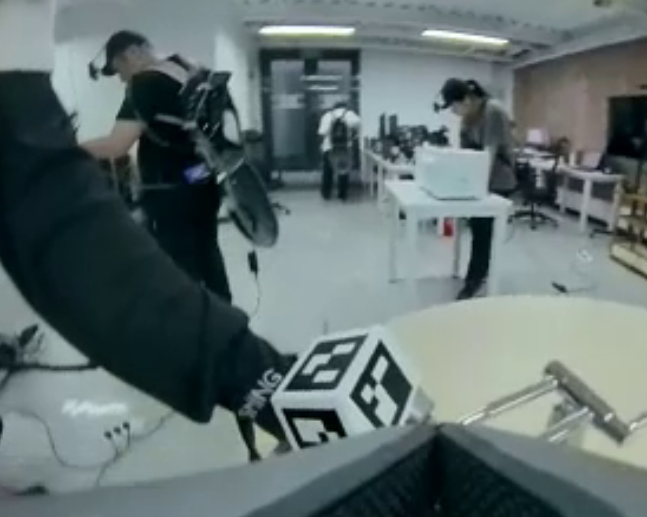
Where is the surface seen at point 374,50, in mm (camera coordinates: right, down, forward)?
(591, -3018, 4747)

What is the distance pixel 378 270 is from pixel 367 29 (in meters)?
3.67

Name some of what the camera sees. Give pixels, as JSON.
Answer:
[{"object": "lamp", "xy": [570, 400]}]

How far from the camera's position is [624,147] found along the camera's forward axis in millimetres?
2808

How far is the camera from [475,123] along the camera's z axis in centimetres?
188.4

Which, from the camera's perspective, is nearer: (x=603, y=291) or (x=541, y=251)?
(x=603, y=291)

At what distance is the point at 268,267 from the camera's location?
3.07 m

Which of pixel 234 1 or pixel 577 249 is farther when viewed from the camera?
pixel 234 1

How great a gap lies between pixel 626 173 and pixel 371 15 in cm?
377.9

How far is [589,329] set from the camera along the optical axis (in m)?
0.56

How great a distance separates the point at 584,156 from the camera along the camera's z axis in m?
3.65

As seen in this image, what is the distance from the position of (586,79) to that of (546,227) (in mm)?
2200

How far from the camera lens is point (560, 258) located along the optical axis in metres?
2.71

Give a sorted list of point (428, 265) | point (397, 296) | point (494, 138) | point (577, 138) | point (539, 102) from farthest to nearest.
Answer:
point (539, 102), point (577, 138), point (428, 265), point (397, 296), point (494, 138)

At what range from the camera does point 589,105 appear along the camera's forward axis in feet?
11.54

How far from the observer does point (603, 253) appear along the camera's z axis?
270.7 cm

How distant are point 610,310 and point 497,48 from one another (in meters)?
5.11

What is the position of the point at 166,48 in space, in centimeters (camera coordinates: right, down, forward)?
(-183.3, -222.5, 367.2)
